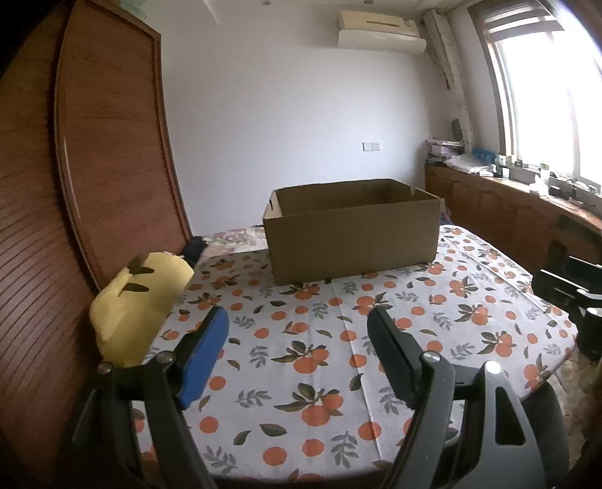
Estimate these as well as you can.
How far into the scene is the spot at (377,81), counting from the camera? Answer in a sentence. The z-distance from the camera to the spot at (377,81) is 5.5 ft.
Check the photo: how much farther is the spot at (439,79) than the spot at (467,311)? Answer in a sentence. Taking the spot at (467,311) as the reference, the spot at (439,79) is farther away by 4.4 ft.
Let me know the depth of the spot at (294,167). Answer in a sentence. The distance from the camera to the spot at (294,167) comes out to 6.6 ft.
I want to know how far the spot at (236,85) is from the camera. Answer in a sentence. The distance from the camera to the spot at (236,85) comes out to 5.4 ft.
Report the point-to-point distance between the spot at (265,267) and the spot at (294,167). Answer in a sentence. The segment joining the spot at (265,267) and the spot at (294,167) has a length of 5.7 ft.
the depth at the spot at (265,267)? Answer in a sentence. The camera is separated from the spot at (265,267) by 1.5 ft.
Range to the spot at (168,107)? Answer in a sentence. Seen from the camera, the spot at (168,107) lies at a depth of 5.5 ft.
